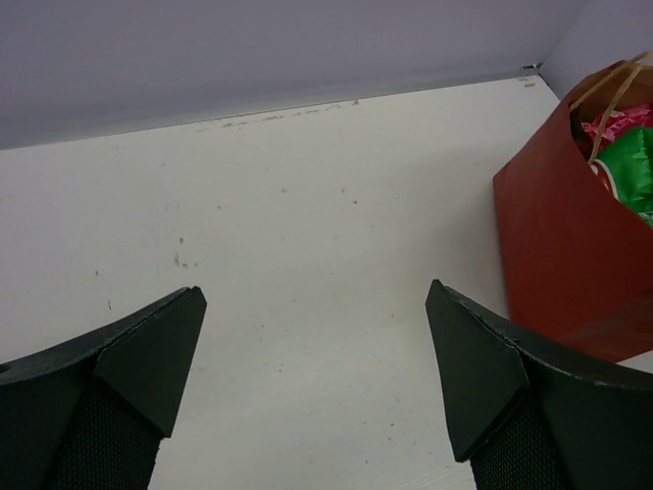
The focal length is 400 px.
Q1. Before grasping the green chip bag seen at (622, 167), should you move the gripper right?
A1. Yep

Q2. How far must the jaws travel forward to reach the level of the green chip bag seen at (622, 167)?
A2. 25.8cm

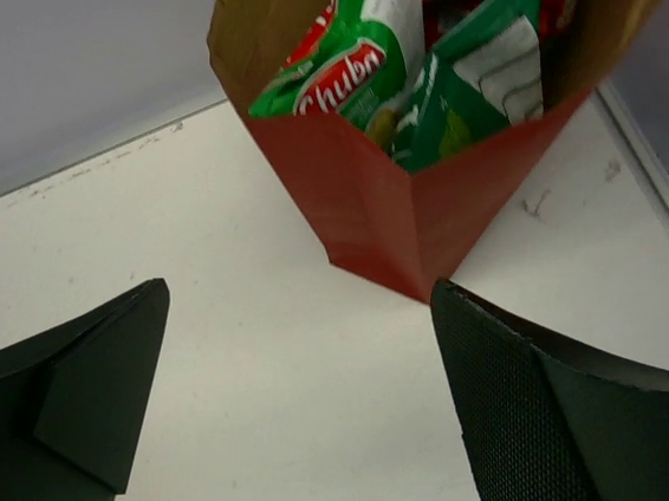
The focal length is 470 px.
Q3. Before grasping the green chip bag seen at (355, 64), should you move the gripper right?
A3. Yep

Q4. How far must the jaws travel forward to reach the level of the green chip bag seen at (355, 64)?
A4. 16.7cm

